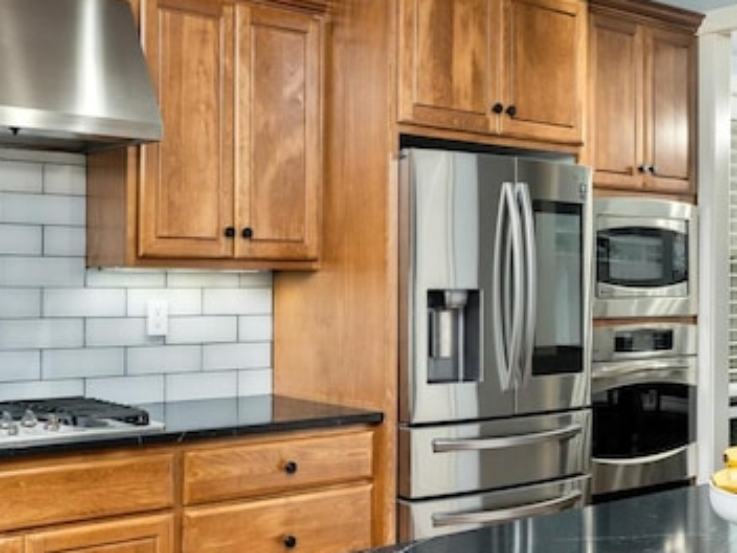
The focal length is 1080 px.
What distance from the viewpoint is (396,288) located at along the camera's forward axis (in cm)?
341

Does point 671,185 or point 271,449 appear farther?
point 671,185

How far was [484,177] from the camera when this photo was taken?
11.6ft

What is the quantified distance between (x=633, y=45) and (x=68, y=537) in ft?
9.55

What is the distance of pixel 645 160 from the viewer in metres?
4.38

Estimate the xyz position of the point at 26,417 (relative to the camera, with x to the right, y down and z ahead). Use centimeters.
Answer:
(-94, 39, 292)

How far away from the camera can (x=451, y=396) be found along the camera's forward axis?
3485mm

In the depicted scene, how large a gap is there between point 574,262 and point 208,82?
145 centimetres

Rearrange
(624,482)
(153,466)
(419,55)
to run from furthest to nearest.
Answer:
(624,482) > (419,55) > (153,466)

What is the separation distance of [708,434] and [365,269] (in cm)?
194

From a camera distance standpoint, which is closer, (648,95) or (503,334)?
(503,334)

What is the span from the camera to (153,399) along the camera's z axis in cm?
362

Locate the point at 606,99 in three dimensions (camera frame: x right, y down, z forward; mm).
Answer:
(925, -692, 4262)

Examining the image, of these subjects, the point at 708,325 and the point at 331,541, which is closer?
the point at 331,541

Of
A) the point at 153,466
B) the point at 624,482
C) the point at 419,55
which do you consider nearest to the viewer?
the point at 153,466

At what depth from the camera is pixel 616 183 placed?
427cm

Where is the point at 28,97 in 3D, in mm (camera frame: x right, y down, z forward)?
(-894, -471, 2772)

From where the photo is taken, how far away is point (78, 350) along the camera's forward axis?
3433 mm

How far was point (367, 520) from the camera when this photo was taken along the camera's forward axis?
3.45 metres

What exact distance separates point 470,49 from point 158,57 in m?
1.07

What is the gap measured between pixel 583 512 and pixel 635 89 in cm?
264

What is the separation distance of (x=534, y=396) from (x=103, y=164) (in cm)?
163

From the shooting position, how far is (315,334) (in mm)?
3712
